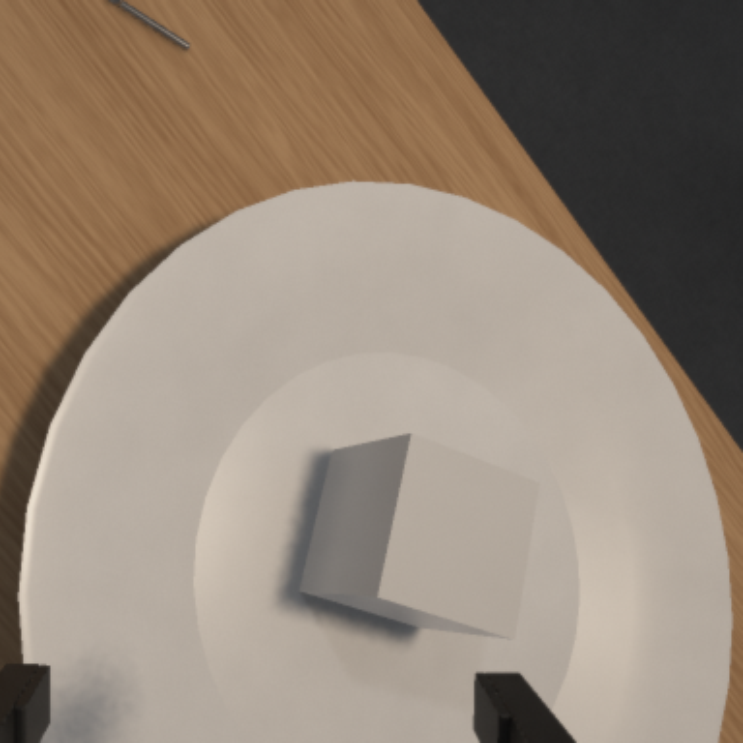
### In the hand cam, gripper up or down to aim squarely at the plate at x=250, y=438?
up

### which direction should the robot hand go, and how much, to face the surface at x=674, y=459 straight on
right: 15.5 cm, up: 0.8 cm

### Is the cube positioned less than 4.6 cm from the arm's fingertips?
no

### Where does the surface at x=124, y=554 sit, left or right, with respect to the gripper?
left

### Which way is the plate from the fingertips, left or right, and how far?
left: 0.4 cm

